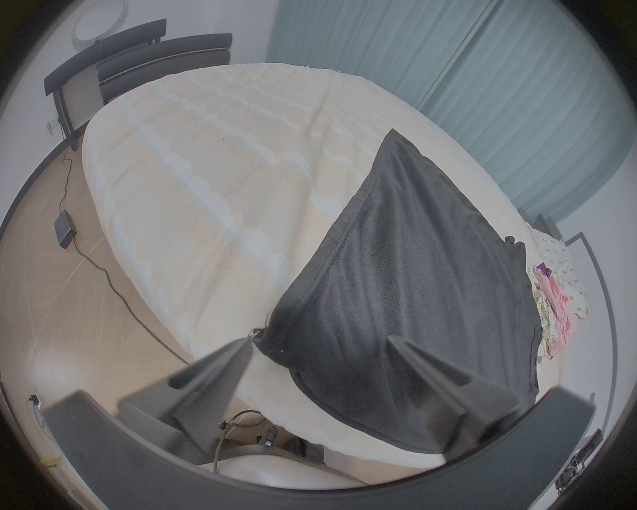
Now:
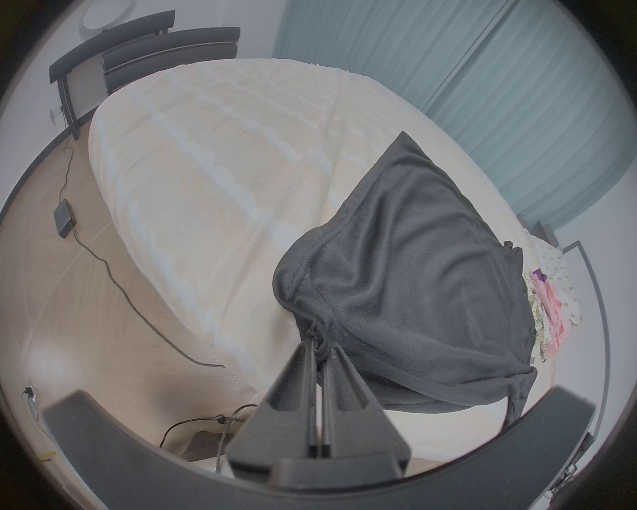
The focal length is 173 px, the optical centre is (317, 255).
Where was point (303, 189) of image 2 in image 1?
[279, 193]
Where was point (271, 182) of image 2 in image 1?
[247, 188]
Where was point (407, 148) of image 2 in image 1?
[400, 146]
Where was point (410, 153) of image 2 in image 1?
[403, 152]
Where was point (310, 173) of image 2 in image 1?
[287, 176]
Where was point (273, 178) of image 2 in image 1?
[249, 184]
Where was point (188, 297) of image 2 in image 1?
[166, 306]
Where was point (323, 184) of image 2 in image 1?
[301, 187]
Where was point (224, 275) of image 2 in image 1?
[197, 285]
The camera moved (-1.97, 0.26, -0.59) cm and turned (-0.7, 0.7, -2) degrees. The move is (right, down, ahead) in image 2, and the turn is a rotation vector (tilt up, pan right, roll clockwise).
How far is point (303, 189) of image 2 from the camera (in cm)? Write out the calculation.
Match in image 1: (279, 193)
Lens distortion: small
Corrected for the turn = (279, 193) rotated by (0.7, -0.7, 2) degrees = (279, 189)
Shift in x = 279 − 303 = -24 px
Pixels from centre = 279 − 317 = -38 px
Depth = (focal length × move right − pixels from centre × move ahead) / shift = (173 × (-1.97) − (-38) × (-0.59)) / (-24) = (-340.81 − 22.42) / (-24) = -363.23 / (-24) = 15.1 cm
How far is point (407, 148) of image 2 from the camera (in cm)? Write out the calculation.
Match in image 1: (400, 146)
Lens distortion: too large to triangulate
Depth by eye ≈ 24.5 cm
